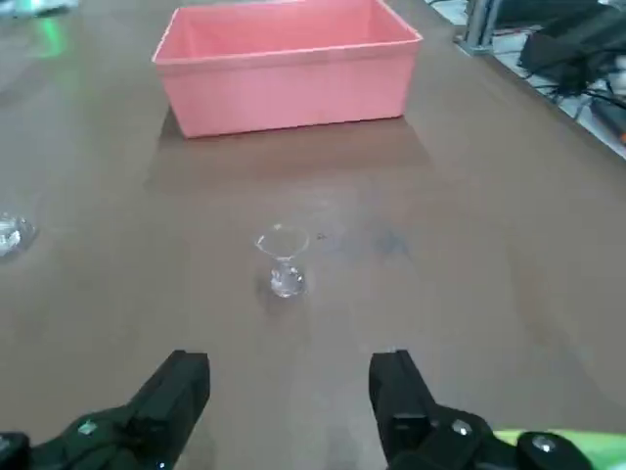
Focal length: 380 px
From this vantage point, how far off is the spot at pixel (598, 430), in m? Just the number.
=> 0.23
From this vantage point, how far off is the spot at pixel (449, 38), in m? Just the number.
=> 0.76
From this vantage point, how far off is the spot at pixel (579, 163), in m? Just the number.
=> 0.44
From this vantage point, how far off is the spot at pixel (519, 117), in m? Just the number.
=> 0.52
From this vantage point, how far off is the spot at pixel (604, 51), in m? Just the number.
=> 0.56
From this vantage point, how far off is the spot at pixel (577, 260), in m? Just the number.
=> 0.33
